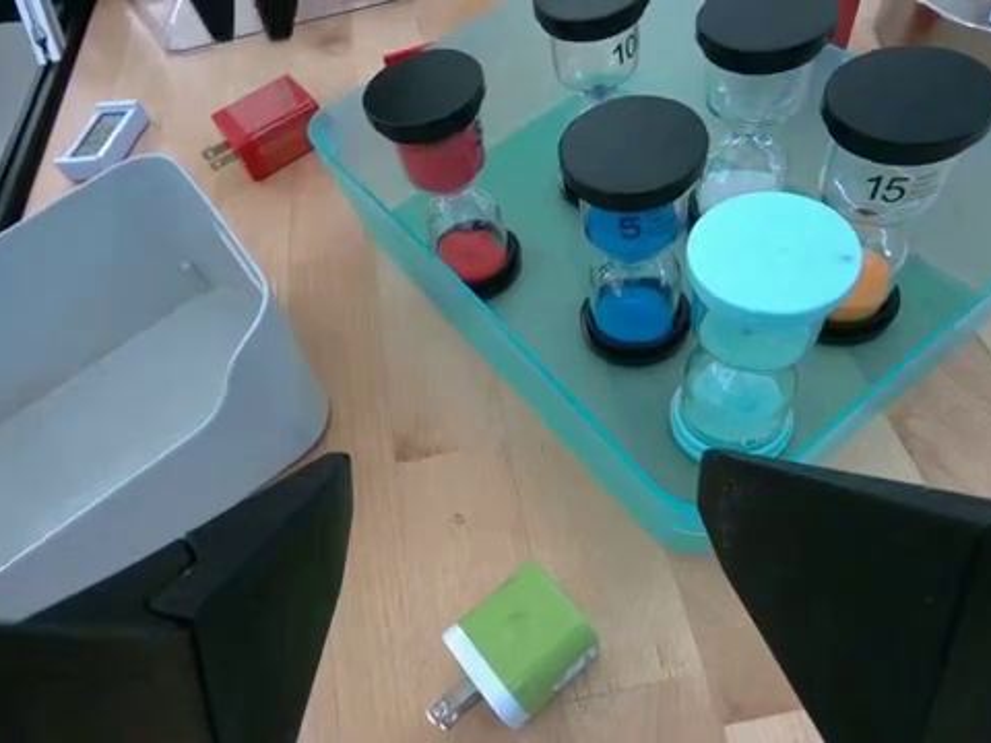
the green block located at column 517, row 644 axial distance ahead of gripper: 0.063 m.
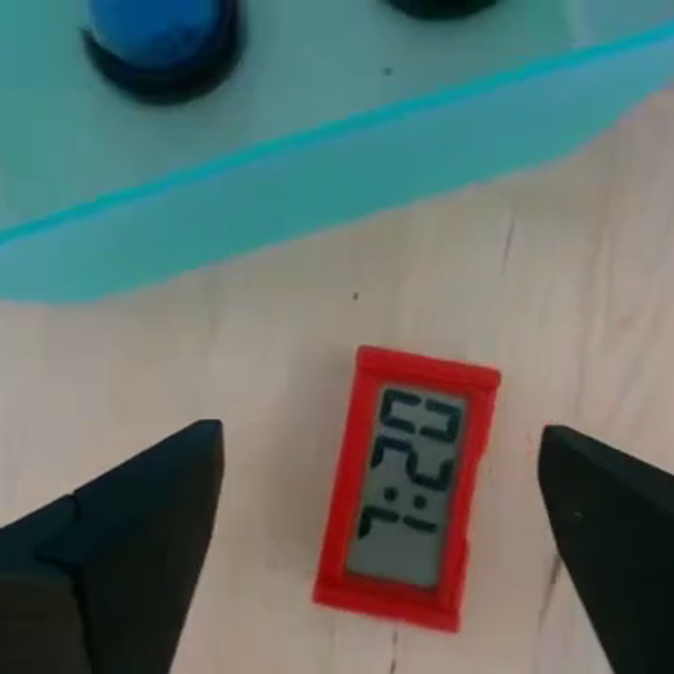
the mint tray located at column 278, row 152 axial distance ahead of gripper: 0.006 m.
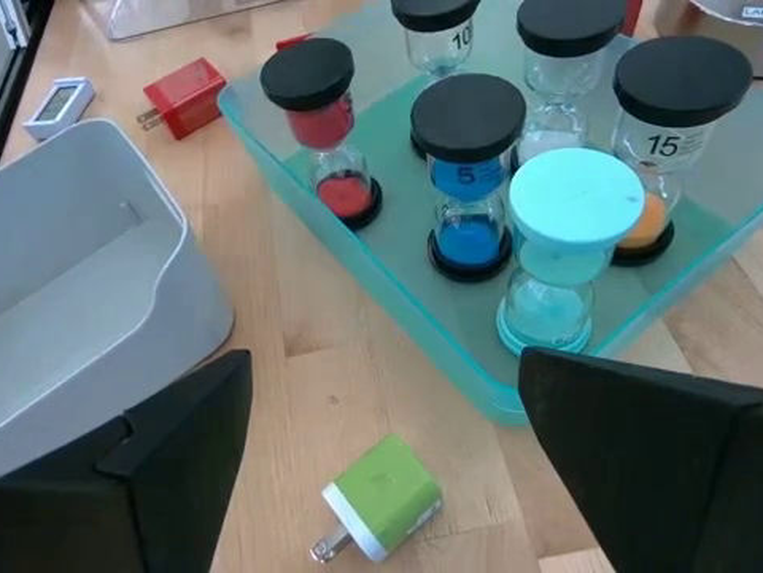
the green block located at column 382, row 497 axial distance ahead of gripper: 0.062 m.
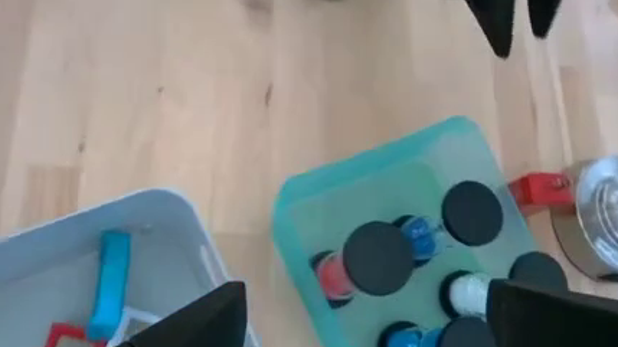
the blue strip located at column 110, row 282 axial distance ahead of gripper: 0.164 m.
